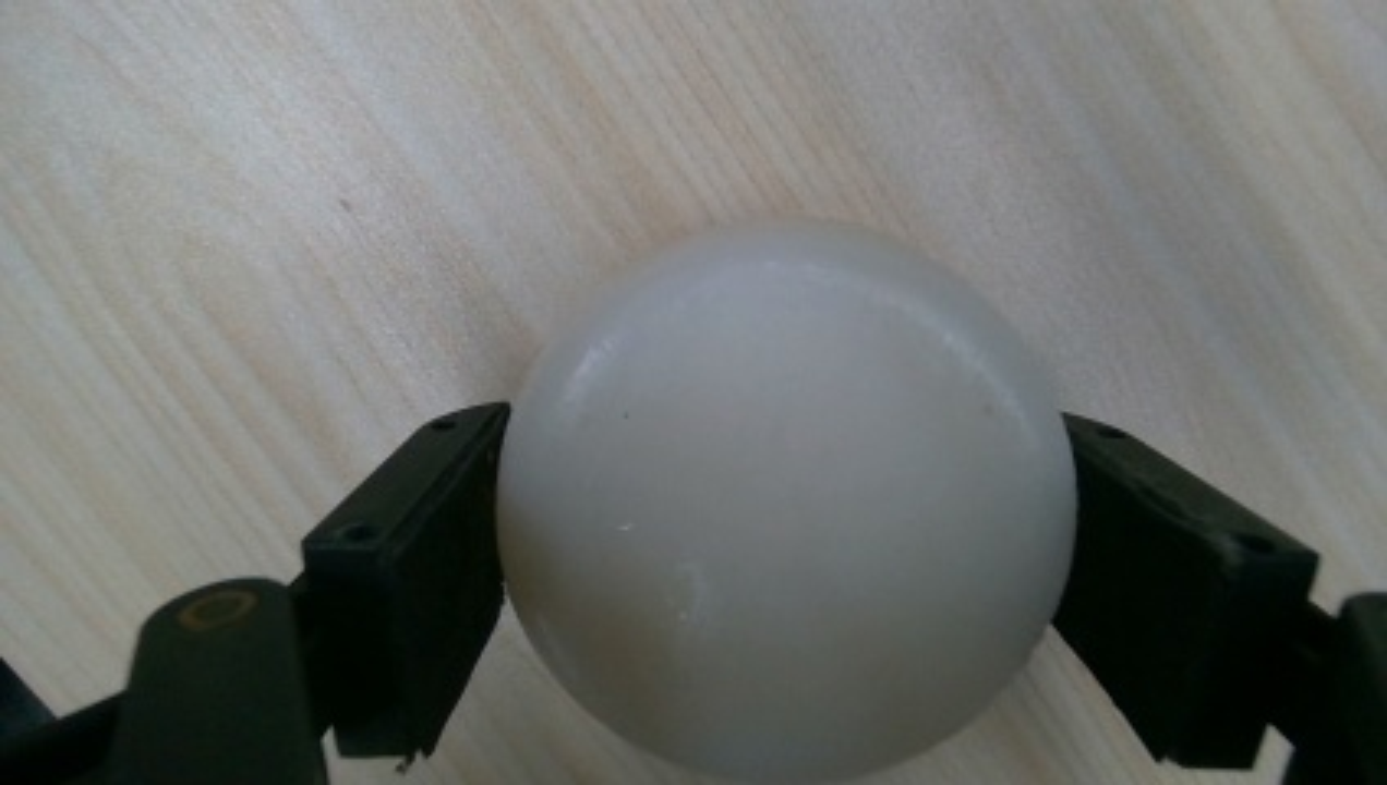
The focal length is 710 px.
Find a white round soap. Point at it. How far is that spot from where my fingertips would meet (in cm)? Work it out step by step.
Where the fingertips would meet: at (748, 433), depth ≈ 11.2 cm
White round soap: at (786, 498), depth ≈ 7.0 cm
Forward = object depth − fingertip depth = 7.0 − 11.2 = -4.2 cm
Right of the fingertips ≈ 0.0 cm
Down from the fingertips ≈ 0.4 cm
Straight-line distance = √(forward² + right² + down²) = √((-4.2)² + 0.0² + 0.4²) = 4.2 cm
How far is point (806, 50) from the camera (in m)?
0.099
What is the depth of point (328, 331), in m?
0.108
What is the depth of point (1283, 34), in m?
0.098
